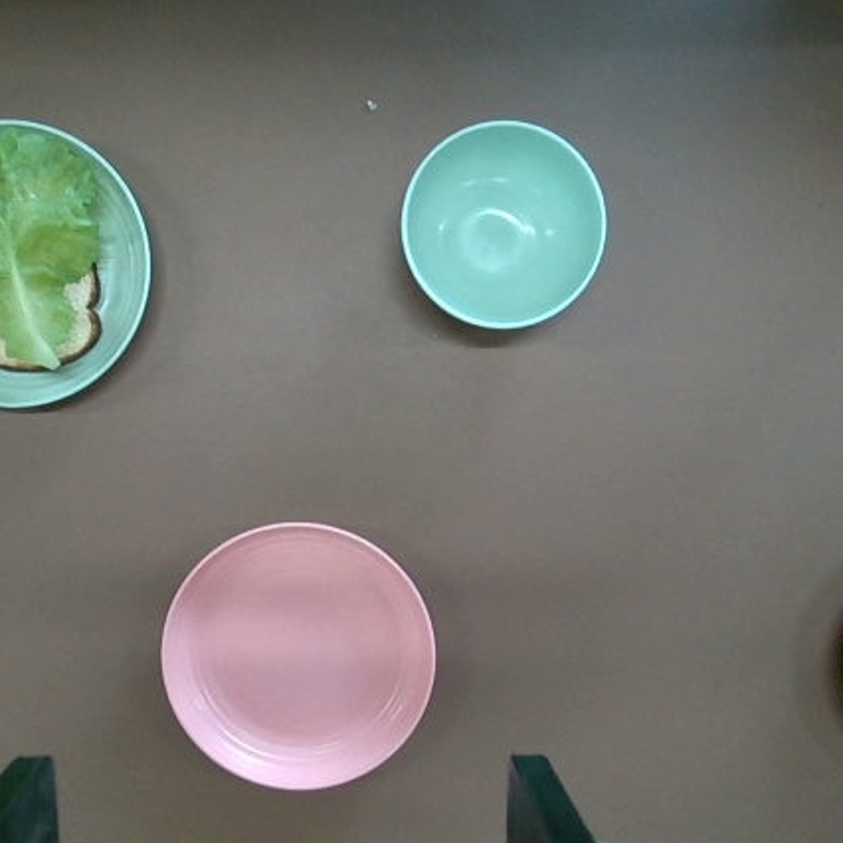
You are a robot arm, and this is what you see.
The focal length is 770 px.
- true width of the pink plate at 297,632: 195 mm
